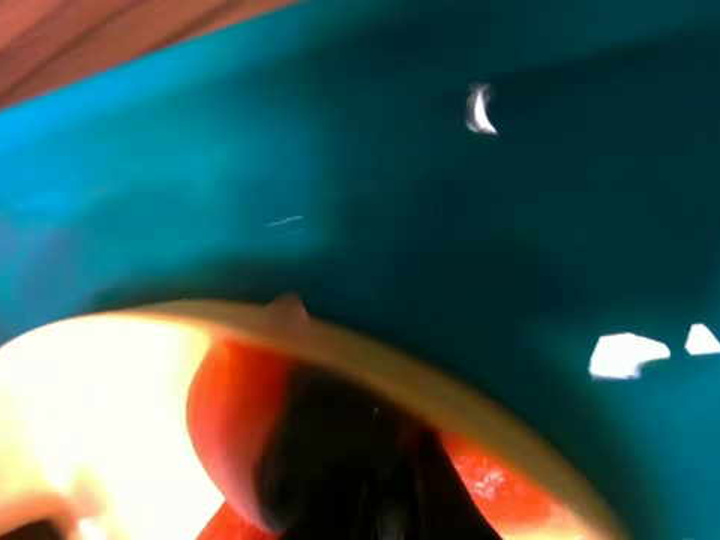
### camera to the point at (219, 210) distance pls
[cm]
10.0 centimetres

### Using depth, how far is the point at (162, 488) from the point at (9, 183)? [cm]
9.0 centimetres

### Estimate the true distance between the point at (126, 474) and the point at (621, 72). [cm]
15.6 centimetres

